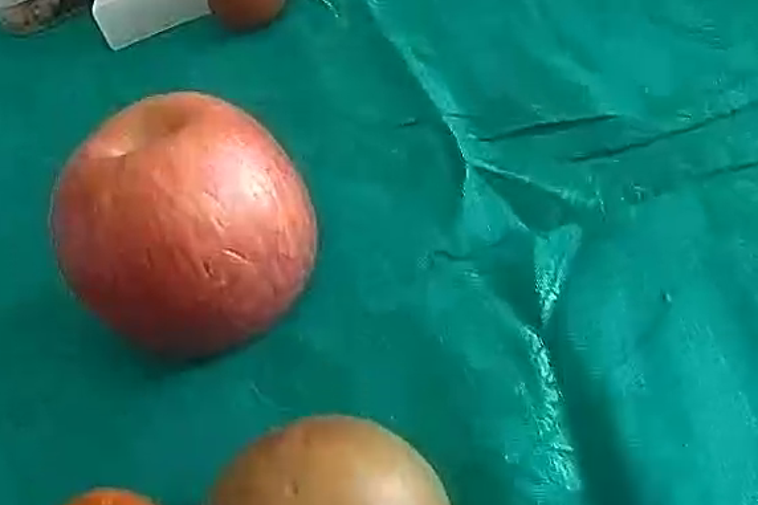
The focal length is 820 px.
> If one sentence says the red apple is not left of centre and another says the red apple is not right of centre, which sentence is correct, the first or the second? Answer in JSON.
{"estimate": "the second"}
> Assuming x increases rightward, does the red apple have a larger x-coordinate than the image's centre pixel? Answer in JSON.
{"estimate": "no"}
